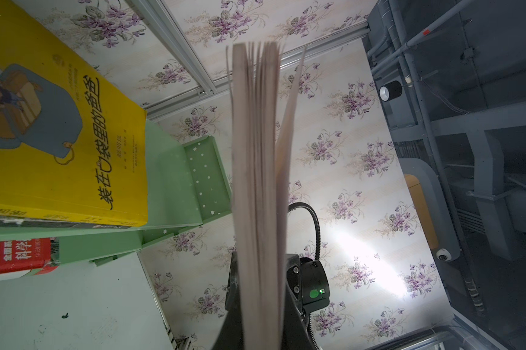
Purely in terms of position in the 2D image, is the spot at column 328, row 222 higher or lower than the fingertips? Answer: higher
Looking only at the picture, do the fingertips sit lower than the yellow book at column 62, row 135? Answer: yes
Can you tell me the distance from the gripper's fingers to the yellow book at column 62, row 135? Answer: around 18.3 cm
